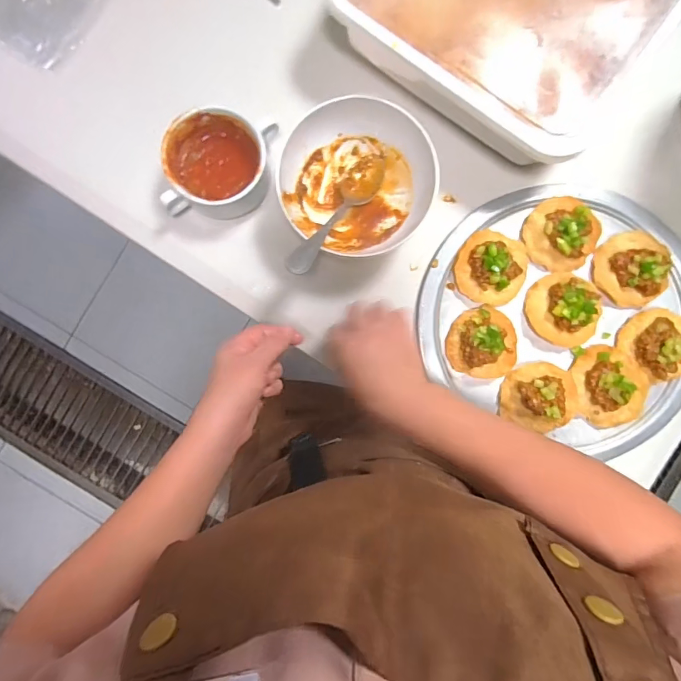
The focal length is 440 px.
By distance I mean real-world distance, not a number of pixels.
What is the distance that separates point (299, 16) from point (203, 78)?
135 millimetres

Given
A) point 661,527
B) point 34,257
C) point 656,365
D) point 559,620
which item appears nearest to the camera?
point 559,620

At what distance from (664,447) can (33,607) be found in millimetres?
637

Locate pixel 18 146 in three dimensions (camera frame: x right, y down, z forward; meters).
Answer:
(-0.369, -0.222, 0.507)

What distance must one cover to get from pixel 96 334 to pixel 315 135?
1116mm

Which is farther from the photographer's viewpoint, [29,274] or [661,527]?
[29,274]

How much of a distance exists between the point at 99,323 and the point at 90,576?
1172 mm

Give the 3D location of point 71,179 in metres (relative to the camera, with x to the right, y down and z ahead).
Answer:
(-0.311, -0.186, 0.512)

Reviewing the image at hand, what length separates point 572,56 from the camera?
424 millimetres

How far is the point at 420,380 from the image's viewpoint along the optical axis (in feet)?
1.300

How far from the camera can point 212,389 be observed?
0.376 meters

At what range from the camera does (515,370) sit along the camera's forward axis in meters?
0.491

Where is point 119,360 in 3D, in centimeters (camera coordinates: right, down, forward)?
(-66.1, 6.1, 132.5)

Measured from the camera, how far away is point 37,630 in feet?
0.905

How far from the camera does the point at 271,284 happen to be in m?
0.504

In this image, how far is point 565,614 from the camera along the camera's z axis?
0.194 metres

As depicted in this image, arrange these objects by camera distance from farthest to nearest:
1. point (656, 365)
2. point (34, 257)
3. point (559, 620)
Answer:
point (34, 257)
point (656, 365)
point (559, 620)

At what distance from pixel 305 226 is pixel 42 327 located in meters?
1.216

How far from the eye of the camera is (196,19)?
52.2 centimetres

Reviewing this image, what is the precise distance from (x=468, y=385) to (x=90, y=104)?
1.791 ft

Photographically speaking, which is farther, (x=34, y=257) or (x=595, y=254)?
(x=34, y=257)

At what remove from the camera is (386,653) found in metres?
0.174

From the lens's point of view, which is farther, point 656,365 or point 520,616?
point 656,365
